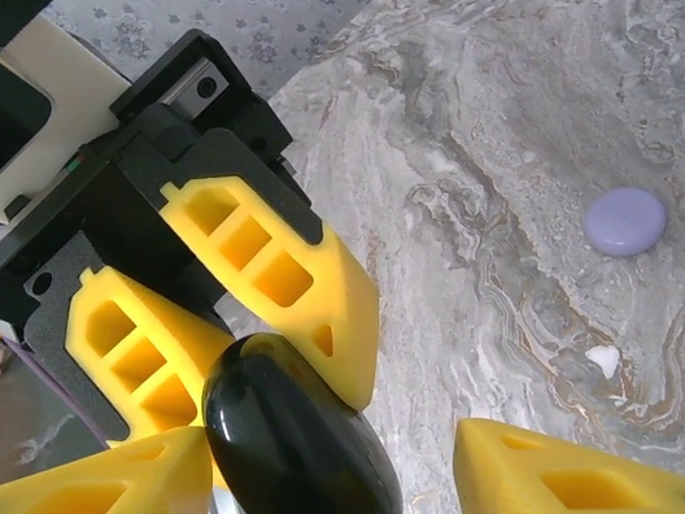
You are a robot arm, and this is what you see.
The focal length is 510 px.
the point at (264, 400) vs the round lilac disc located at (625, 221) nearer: The point at (264, 400).
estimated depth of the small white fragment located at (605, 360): 335 mm.
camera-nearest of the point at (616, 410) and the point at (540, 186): The point at (616, 410).
